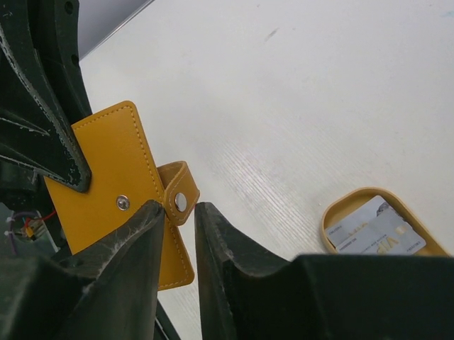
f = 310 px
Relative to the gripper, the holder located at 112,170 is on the left.
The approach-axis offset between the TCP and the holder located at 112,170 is 1 in.
